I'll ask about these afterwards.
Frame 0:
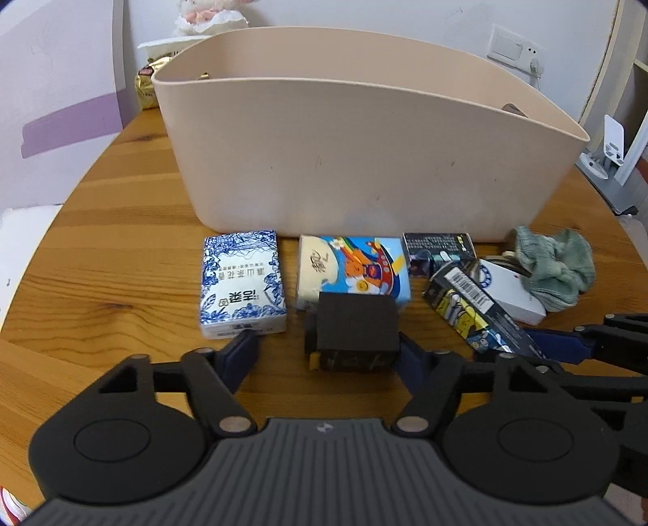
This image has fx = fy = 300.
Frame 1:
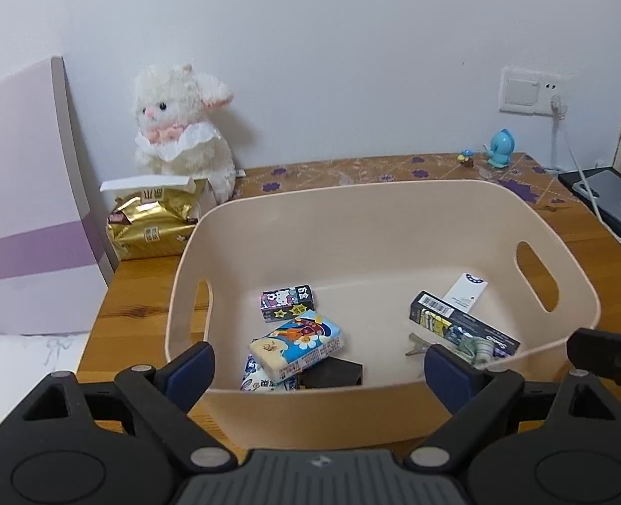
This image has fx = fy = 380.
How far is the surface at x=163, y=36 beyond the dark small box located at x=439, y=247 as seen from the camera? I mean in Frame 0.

9.4 in

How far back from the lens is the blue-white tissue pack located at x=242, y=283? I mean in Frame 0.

6.4 in

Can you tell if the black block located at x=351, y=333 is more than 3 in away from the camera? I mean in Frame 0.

Yes

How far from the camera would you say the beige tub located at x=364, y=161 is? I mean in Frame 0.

5.8 in

